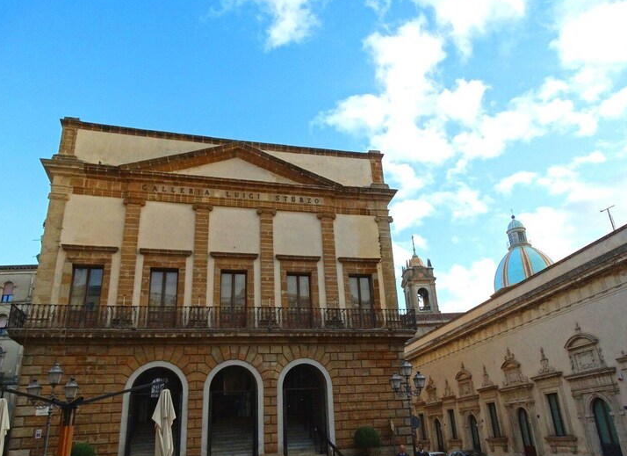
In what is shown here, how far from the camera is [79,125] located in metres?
19.8

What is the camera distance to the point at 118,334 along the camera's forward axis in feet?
54.9

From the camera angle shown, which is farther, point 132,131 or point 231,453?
point 132,131

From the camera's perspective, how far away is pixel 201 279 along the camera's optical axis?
18686 mm

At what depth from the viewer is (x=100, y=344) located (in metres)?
16.8

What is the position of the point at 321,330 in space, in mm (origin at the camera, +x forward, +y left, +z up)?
(18343, -314, -3859)

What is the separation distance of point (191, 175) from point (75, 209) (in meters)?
4.48

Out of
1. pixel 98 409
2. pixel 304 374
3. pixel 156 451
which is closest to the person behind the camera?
pixel 156 451

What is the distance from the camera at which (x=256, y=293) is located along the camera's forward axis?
62.5ft

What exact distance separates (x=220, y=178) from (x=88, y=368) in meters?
8.58

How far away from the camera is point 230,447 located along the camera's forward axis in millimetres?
17427

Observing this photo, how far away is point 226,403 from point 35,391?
8362 mm

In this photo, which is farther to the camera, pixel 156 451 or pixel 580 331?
pixel 580 331

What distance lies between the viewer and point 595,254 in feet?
66.8

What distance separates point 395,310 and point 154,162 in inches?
448

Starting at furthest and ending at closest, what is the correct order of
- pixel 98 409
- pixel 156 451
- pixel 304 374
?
pixel 304 374 → pixel 98 409 → pixel 156 451

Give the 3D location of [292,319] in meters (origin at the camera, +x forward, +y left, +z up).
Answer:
(18.95, 0.80, -3.54)

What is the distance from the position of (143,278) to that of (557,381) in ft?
59.4

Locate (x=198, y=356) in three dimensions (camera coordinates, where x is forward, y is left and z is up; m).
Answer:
(17.31, 4.04, -4.53)

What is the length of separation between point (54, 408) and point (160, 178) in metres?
8.95

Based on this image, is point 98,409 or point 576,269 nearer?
point 98,409

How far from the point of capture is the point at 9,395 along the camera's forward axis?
120 ft

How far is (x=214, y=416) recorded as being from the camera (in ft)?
64.3
